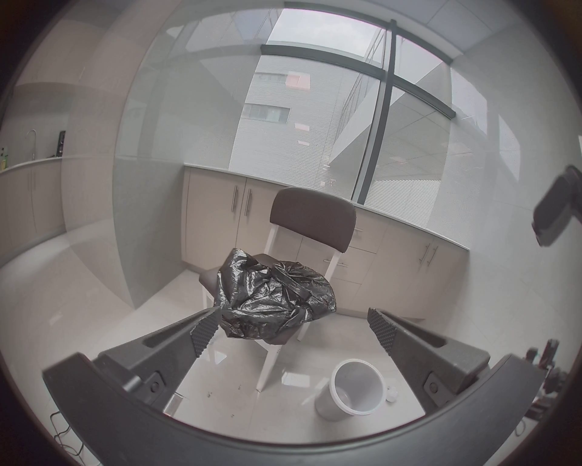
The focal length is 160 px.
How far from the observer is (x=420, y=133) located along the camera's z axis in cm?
102.0

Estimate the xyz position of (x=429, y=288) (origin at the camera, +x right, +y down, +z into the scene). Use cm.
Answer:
(102.3, 40.7, 89.0)

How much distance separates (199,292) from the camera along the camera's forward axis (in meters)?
0.93

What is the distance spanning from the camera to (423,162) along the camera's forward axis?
43.14 inches

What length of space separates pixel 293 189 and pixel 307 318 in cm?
52.5

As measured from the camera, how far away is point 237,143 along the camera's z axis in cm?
123.2

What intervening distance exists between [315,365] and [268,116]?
178.7cm

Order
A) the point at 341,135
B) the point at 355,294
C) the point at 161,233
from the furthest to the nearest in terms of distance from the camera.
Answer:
the point at 341,135
the point at 355,294
the point at 161,233

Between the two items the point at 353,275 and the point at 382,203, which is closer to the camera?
the point at 353,275

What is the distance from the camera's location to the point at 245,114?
1152mm

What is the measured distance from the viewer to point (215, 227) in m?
0.89

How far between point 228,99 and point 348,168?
1.08 meters

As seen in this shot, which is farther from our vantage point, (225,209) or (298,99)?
(298,99)

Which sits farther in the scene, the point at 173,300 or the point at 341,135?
the point at 341,135

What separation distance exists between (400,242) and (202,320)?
3.361ft

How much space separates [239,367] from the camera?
0.57 metres

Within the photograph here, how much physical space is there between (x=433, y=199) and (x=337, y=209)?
1347 mm

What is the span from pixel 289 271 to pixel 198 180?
0.73 meters

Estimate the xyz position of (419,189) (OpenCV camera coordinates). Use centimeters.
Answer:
(117.7, -40.7, 117.3)

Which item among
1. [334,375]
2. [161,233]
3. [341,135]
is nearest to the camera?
[334,375]

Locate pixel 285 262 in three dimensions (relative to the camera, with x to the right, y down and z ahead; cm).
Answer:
(-2.5, 13.0, 68.3)

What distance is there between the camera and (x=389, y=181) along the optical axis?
1.19 meters

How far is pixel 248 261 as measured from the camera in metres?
0.53
